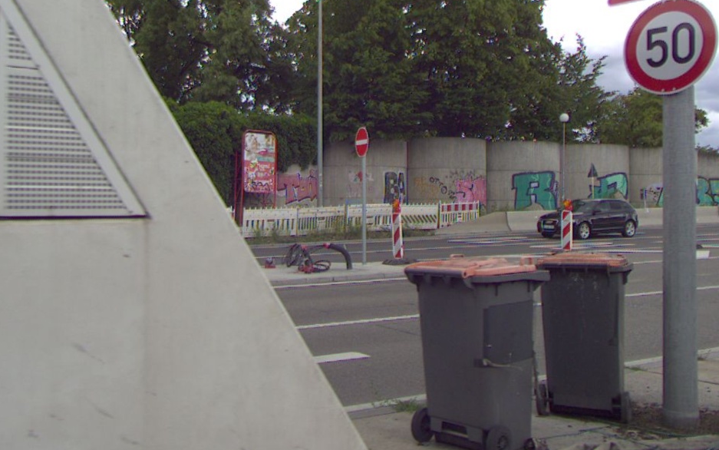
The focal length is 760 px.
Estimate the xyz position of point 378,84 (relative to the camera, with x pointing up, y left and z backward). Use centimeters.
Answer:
(621, -80, -3483)

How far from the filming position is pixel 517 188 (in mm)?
41174

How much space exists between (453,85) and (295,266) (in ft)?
79.4

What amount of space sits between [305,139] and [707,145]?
33071 mm

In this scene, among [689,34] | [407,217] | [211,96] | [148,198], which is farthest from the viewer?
[211,96]

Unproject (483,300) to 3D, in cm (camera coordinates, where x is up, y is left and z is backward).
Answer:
(-38, -65, -424)

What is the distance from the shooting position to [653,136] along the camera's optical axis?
49.4 meters

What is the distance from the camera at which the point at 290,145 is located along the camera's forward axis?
34.7 meters

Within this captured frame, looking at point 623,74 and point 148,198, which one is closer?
point 148,198

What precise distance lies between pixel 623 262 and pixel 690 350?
10.5m

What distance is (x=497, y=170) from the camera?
41204 millimetres

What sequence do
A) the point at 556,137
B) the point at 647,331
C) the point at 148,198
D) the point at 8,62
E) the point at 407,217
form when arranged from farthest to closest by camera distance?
the point at 556,137, the point at 407,217, the point at 647,331, the point at 148,198, the point at 8,62

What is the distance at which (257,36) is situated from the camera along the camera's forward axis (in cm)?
3874

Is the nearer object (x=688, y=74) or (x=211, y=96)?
(x=688, y=74)

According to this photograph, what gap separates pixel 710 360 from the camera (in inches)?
288

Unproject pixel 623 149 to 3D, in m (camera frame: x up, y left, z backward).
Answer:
(4.24, -14.86, -45.57)

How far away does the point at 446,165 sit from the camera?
3899 cm

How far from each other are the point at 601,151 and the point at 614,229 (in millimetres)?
13518

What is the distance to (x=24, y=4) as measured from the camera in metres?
2.46

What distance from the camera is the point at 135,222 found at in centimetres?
275

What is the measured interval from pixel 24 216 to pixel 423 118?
1555 inches

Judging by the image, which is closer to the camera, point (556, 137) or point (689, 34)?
point (689, 34)

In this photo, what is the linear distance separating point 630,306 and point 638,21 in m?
6.59
